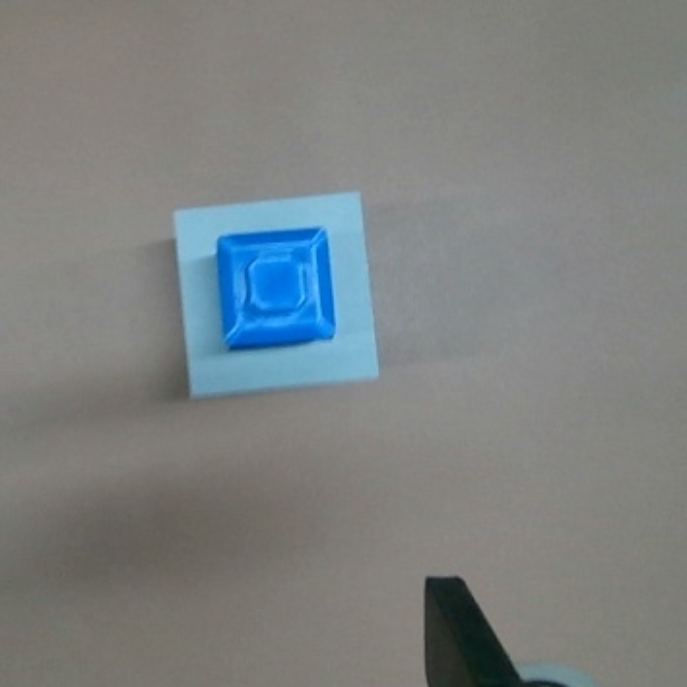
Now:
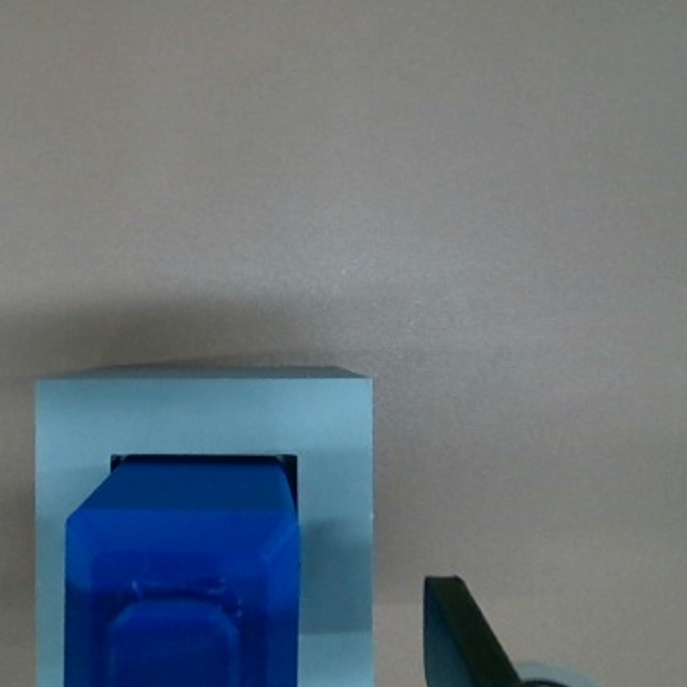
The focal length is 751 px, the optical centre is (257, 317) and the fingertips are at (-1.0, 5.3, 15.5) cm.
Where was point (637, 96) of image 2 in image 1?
[515, 34]
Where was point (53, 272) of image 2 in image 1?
[161, 177]
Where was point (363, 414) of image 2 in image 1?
[358, 210]
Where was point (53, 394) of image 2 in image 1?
[185, 216]
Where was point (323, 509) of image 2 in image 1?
[340, 261]
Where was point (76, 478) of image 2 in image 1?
[201, 260]
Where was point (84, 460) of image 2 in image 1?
[203, 251]
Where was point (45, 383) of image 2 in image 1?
[180, 212]
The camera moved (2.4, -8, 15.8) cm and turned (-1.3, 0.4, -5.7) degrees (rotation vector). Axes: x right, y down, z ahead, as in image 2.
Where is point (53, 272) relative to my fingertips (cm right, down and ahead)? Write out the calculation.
In image 1: (161, 177)
Lens distortion: small
With the camera's turn undone = (161, 177) rotated by (1.3, -0.4, 5.7) degrees = (171, 150)
Parallax in y = 150 − 272 = -122 px
Pixels from centre = 150 − 317 = -167 px
Depth = (focal length × move down − pixels from centre × move ahead) / parallax = (751 × (-8) − (-167) × 15.8) / (-122) = (-6008 − (-2638.6)) / (-122) = -3369.4 / (-122) = 27.6 cm
Right of the camera = (x − centre x) × depth / focal length = (53 − 257) × 27.6 / 751 = -7.5 cm
Down from the camera = (y − centre y) × depth / focal length = (272 − 317) × 27.6 / 751 = -1.7 cm
Offset = (right, down, depth) − fingertips = (-7.5, -1.7, 27.6) − (-1.0, 5.3, 15.5) = (-6.5, -7.0, 12.1) cm
Between the fingers? no
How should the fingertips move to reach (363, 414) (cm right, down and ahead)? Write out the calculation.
In image 1: (358, 210)
Lens distortion: small
With the camera's turn undone = (358, 210) rotated by (1.3, -0.4, 5.7) degrees = (364, 203)
Parallax in y = 203 − 414 = -211 px
Pixels from centre = 203 − 317 = -114 px
Depth = (focal length × move down − pixels from centre × move ahead) / parallax = (751 × (-8) − (-114) × 15.8) / (-211) = (-6008 − (-1801.2)) / (-211) = -4206.8 / (-211) = 19.9 cm
Right of the camera = (x − centre x) × depth / focal length = (363 − 257) × 19.9 / 751 = 2.8 cm
Down from the camera = (y − centre y) × depth / focal length = (414 − 317) × 19.9 / 751 = 2.6 cm
Offset = (right, down, depth) − fingertips = (2.8, 2.6, 19.9) − (-1.0, 5.3, 15.5) = (3.8, -2.7, 4.4) cm
Between the fingers? no
